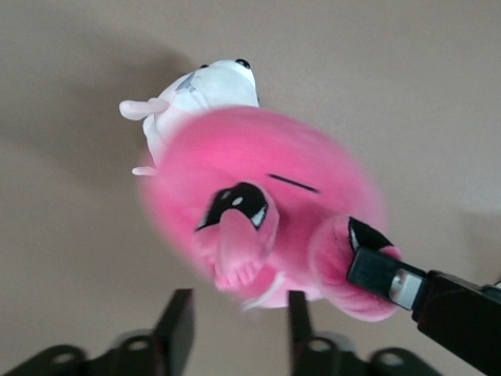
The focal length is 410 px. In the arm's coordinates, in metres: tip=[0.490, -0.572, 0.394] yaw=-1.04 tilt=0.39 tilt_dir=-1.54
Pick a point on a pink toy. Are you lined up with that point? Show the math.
Pink toy: at (259, 201)
Spot straight below the gripper: (202, 253)
Offset right in the image ≈ 0.036 m
Offset up in the image ≈ 0.024 m
Image right, in the arm's axes = (cos(yaw), sin(yaw)) = (cos(-1.04), sin(-1.04)) = (0.506, -0.862)
Image up, in the arm's axes = (-sin(yaw), cos(yaw)) = (0.862, 0.506)
Move = offset right × image right + offset up × image up = 0.036 × (0.506, -0.862) + 0.024 × (0.862, 0.506) = (0.039, -0.019) m
Target = tip + move = (0.490, -0.572) + (0.039, -0.019) = (0.529, -0.591) m
Distance to move = √(0.039² + (-0.019)²) = 0.043 m
Lined up (within 0.02 m)? 0.043 ≥ 0.02, so no
